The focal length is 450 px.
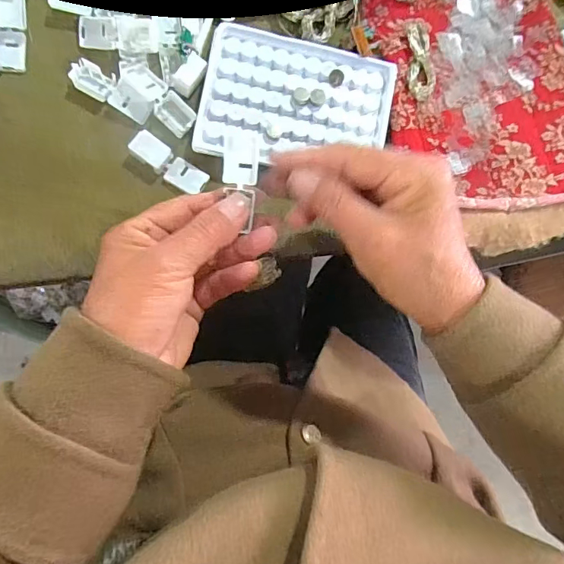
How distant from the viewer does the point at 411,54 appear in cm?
32.3

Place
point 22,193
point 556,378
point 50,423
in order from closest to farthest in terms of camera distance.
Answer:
1. point 50,423
2. point 556,378
3. point 22,193

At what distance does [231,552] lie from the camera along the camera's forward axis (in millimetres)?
185

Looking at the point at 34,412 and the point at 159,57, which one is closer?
the point at 34,412

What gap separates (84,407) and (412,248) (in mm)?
175

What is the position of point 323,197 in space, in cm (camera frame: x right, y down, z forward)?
(2.2, -4.5, 24.0)

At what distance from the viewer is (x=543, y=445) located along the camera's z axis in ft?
0.793

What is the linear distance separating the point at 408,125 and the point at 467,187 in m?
0.062

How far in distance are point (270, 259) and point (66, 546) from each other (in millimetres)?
192

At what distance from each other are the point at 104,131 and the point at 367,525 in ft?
0.927

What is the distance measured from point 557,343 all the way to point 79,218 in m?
0.291

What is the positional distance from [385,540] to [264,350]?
277 millimetres

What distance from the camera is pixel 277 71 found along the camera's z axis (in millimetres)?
316

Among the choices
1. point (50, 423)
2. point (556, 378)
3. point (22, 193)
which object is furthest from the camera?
point (22, 193)

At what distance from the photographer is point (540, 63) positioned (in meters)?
0.352

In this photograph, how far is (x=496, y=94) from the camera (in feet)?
1.130

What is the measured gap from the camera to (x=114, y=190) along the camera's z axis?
302mm

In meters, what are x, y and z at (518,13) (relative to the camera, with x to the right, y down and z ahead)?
(0.184, -0.208, 0.351)

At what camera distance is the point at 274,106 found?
313 mm

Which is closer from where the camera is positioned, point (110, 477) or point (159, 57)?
point (110, 477)

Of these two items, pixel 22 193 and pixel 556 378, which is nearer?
pixel 556 378

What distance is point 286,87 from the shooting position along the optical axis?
31.5 cm

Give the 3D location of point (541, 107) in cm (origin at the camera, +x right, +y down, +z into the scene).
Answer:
(20.0, -13.5, 34.9)
